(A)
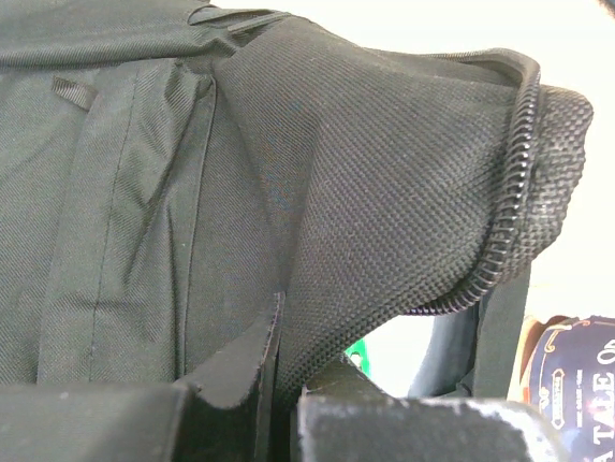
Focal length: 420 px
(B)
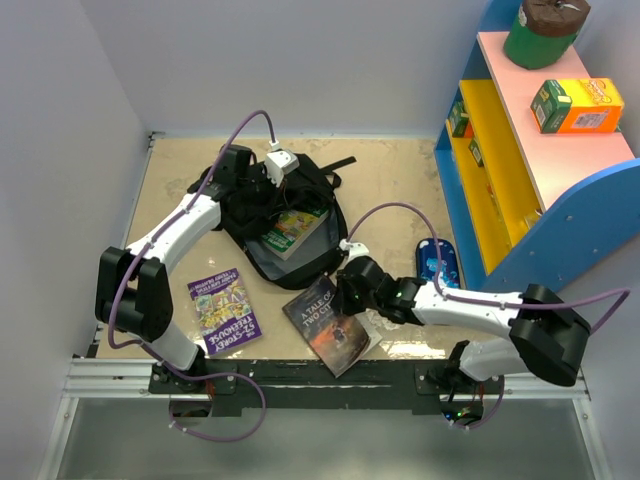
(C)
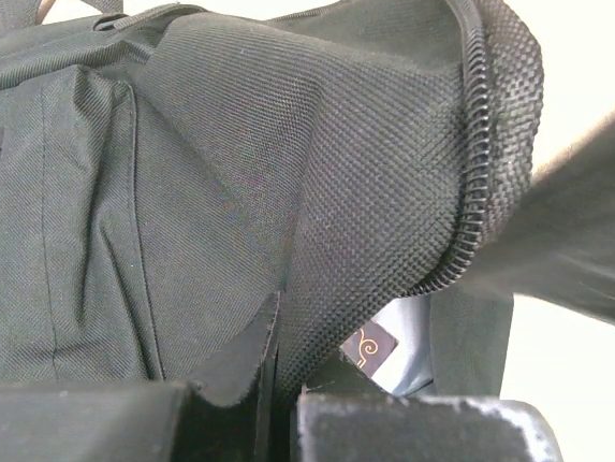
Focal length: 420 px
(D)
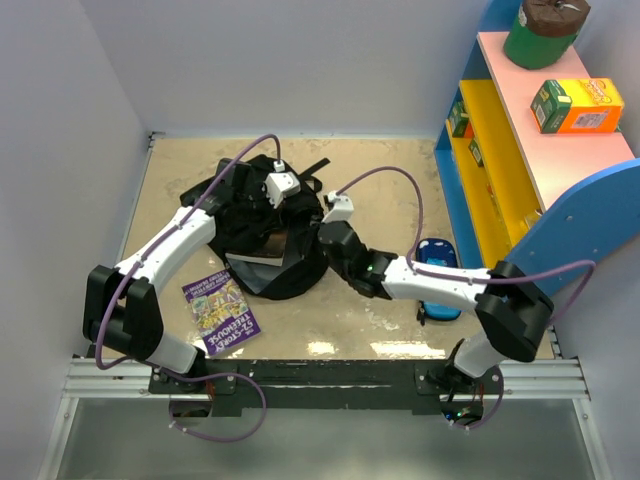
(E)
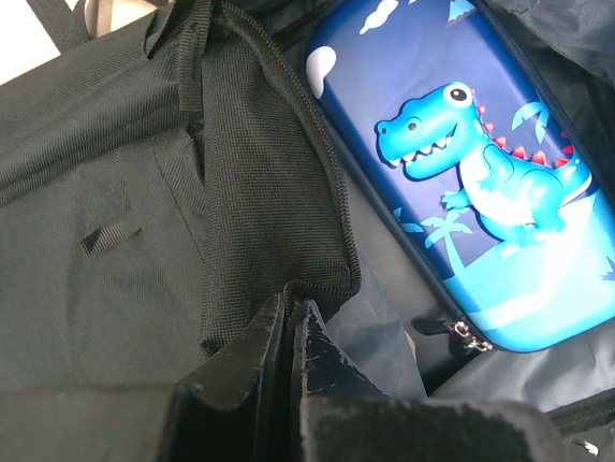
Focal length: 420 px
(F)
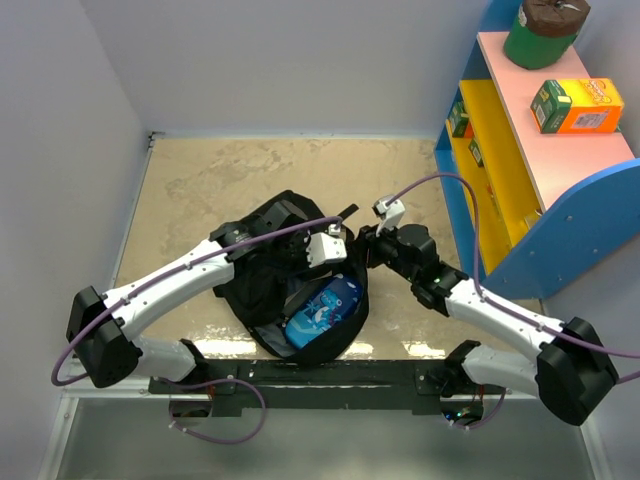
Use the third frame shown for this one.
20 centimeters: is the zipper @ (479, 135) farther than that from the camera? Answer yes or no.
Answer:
No
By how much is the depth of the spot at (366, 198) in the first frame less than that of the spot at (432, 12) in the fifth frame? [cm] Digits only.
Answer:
10.6
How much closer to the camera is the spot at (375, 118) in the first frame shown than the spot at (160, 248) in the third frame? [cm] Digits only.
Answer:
9.3
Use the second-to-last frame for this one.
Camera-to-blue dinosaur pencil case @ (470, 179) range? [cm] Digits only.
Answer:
21.4
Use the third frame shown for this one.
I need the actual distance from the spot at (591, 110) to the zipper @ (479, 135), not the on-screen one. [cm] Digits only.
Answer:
26.8
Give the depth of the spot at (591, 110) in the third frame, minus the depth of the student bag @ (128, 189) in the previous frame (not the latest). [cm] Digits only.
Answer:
7.8
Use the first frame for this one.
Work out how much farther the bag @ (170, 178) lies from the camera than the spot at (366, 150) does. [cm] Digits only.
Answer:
14.0
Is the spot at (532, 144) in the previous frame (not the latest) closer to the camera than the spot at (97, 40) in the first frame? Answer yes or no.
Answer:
Yes
